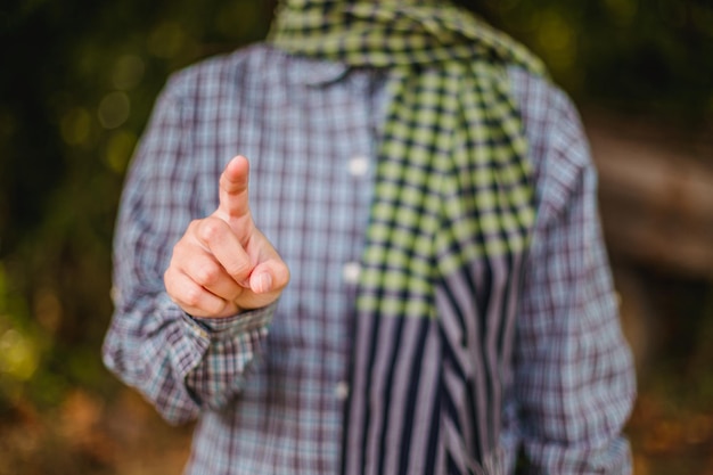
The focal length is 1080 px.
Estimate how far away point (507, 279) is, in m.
1.10
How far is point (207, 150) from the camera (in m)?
1.12
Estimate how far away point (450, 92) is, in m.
1.14
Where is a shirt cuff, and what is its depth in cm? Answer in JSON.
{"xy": [231, 324], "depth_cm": 96.5}
